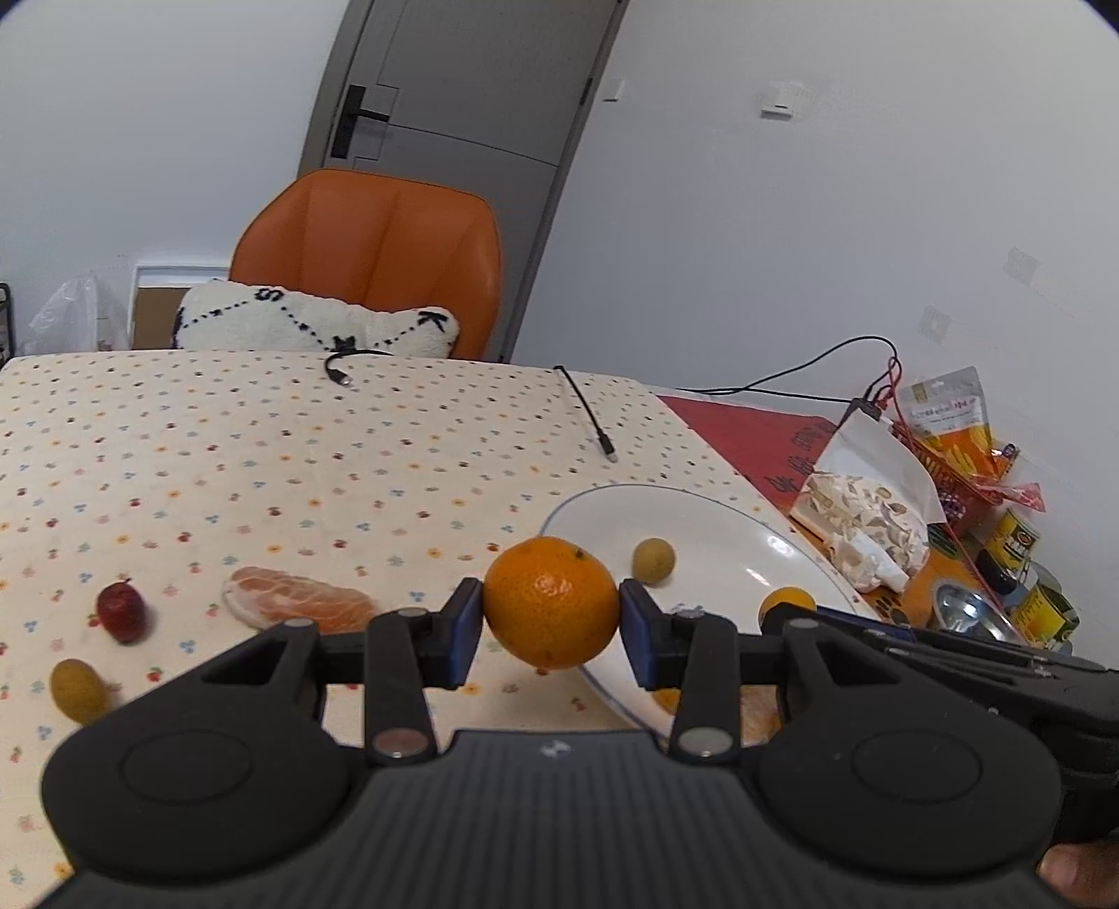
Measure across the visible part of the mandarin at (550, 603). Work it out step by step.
True span ≈ 3.6 cm
Edges: (519, 660), (581, 548)
Span in pixels = √((581 − 519)² + (660 − 548)²) = 128 px
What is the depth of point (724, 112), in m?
1.024
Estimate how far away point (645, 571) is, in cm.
29.3
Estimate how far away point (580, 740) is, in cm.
6.1
